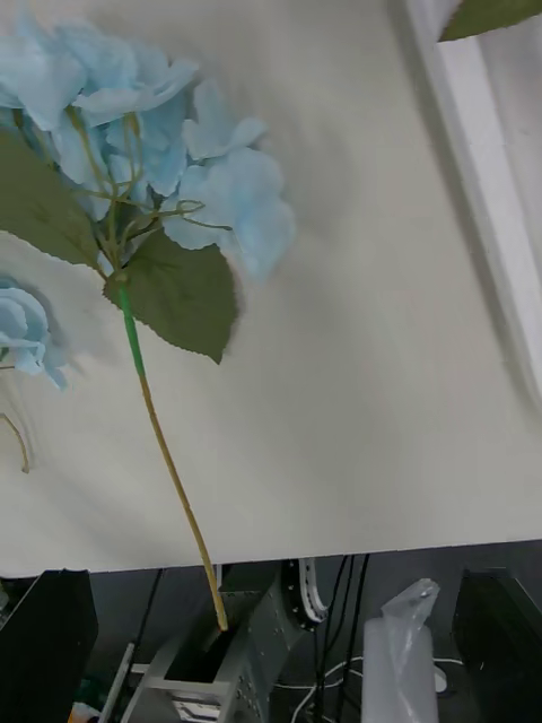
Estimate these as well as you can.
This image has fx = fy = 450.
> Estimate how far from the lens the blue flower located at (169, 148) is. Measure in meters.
About 0.200 m.
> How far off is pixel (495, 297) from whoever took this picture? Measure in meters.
About 0.254 m from the camera.
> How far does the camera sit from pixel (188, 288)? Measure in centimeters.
That's 29.0 cm.
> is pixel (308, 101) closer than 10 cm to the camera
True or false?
false
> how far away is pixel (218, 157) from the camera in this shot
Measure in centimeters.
About 21.1 cm.
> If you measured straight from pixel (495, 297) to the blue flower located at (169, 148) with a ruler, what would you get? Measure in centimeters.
The distance is about 19.3 cm.
